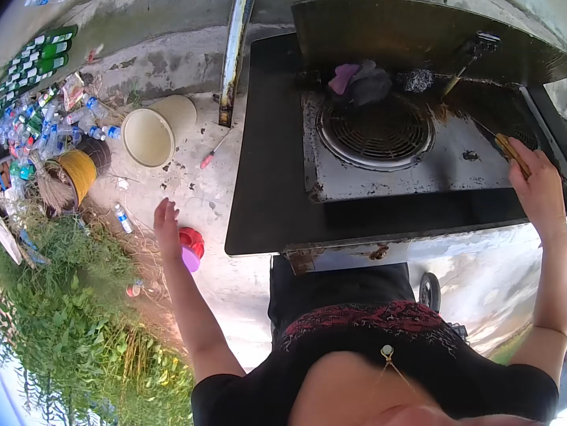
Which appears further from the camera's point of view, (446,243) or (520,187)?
(446,243)

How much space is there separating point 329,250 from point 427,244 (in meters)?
0.14

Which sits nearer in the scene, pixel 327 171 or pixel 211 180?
pixel 327 171

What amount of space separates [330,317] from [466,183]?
0.34m

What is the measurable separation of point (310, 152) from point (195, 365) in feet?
1.34

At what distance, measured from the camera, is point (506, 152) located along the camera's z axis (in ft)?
0.73

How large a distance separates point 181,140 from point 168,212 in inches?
29.11

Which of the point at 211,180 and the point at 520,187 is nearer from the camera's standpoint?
the point at 520,187

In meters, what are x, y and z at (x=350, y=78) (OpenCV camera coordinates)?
(0.118, -0.257, 0.398)

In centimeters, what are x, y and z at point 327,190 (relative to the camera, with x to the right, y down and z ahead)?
(7.4, -3.9, 40.4)

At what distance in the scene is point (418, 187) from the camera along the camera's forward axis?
36.9 cm

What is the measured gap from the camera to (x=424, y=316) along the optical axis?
0.774 ft

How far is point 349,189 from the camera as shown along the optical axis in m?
0.40

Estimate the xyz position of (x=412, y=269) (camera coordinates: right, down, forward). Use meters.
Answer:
(0.901, 0.391, 1.506)

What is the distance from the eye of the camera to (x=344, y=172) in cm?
40.8

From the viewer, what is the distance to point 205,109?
97.7cm

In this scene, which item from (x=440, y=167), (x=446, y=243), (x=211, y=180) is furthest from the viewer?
(x=211, y=180)

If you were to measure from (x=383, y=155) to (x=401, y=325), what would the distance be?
0.975ft

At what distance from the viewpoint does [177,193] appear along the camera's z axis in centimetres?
125.5

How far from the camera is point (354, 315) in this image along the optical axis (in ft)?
0.84

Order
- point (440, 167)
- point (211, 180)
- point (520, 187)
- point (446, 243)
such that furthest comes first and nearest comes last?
point (211, 180) > point (440, 167) > point (446, 243) > point (520, 187)

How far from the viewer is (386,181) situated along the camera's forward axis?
0.39 meters

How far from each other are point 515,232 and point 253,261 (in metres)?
1.48
